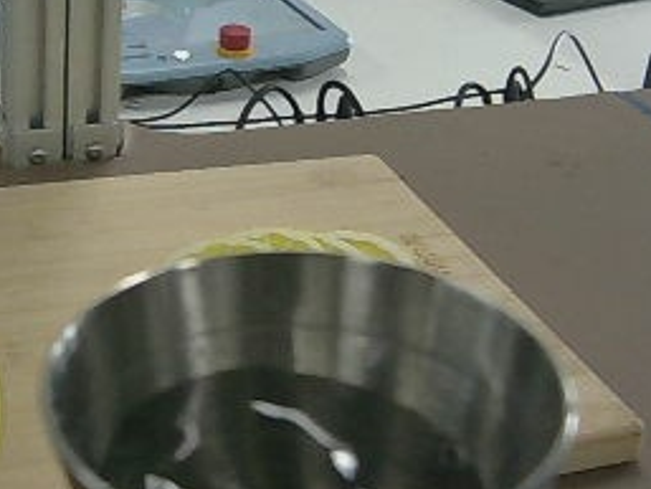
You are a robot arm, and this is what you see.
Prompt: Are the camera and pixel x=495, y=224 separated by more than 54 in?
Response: nope

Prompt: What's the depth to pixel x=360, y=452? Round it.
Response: approximately 16 cm

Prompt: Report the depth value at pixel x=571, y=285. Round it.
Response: approximately 61 cm

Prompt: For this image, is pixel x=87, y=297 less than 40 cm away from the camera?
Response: nope

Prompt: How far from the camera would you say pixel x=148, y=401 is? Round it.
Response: approximately 15 cm

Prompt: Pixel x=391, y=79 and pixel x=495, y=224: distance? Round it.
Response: approximately 44 cm

